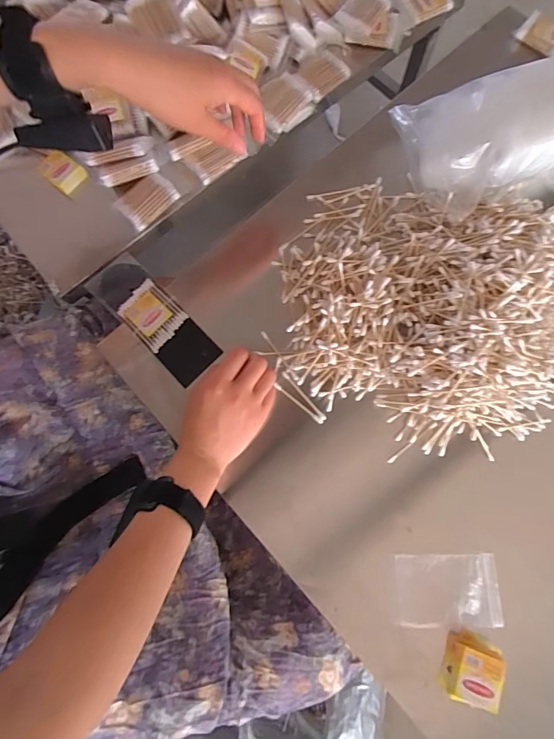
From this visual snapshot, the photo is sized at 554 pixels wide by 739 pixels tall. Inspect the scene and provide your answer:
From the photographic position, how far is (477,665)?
0.424 m

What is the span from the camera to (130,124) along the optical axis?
52.3cm

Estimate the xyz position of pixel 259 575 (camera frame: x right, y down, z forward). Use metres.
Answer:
(-0.017, 0.235, 0.511)

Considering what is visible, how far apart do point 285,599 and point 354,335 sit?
302 mm

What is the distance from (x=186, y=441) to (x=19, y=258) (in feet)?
2.506

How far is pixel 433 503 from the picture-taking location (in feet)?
2.682

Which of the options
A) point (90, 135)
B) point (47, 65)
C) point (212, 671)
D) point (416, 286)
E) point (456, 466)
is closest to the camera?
point (47, 65)

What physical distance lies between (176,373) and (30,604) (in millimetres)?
258

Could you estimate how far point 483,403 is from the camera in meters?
0.425

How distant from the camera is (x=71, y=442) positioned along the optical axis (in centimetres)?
54.5

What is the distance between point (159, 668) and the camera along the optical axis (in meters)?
0.423

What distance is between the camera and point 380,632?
0.459 metres

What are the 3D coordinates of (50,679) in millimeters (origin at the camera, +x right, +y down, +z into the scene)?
(-133, 180, 274)

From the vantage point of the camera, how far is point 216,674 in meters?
0.423

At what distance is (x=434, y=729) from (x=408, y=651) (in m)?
0.079

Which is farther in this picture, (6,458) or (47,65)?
(6,458)

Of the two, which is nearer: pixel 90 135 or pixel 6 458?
pixel 90 135

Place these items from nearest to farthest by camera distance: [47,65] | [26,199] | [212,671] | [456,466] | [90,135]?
[47,65], [90,135], [212,671], [26,199], [456,466]

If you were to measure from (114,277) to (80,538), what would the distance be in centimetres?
31.1

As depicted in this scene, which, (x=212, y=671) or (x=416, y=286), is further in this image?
(x=416, y=286)

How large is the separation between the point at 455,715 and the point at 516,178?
1.963 feet

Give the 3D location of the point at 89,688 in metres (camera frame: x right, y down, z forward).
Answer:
(-0.111, 0.188, 0.276)

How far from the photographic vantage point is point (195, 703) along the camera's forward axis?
0.417 metres
